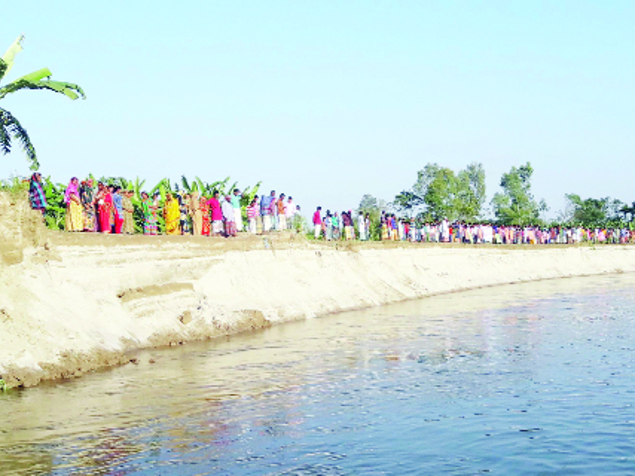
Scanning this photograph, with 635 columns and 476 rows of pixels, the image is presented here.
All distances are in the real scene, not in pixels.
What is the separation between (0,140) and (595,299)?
990 inches

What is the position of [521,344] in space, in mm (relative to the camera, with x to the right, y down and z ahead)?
(5344, 2789, 20708)

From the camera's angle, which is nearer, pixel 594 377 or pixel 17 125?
pixel 594 377

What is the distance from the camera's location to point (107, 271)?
72.3ft

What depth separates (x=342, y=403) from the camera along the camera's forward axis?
542 inches

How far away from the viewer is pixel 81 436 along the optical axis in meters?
11.9

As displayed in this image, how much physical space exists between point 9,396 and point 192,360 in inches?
185

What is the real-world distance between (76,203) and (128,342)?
5332 millimetres

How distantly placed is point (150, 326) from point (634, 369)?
12.3 metres

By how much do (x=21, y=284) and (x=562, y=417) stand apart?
39.8ft

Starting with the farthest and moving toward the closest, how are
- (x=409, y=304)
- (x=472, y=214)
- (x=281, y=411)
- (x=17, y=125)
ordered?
1. (x=472, y=214)
2. (x=409, y=304)
3. (x=17, y=125)
4. (x=281, y=411)

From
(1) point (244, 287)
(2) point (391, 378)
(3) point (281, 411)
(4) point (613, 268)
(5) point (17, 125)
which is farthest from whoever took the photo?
(4) point (613, 268)

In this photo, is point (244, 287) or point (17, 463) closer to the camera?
point (17, 463)

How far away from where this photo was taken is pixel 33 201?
75.4ft

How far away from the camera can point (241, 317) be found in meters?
25.1

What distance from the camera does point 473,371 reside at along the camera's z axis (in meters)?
16.8

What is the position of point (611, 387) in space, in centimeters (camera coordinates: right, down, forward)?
(542, 275, 1447)

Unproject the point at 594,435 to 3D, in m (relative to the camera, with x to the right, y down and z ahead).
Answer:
(3.91, 2.78, 11.12)

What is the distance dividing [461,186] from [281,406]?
61.0 metres

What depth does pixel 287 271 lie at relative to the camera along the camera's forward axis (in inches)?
1181

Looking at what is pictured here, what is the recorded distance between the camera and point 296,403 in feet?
45.4

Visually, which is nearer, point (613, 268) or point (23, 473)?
point (23, 473)

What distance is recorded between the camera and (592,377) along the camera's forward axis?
1562 cm
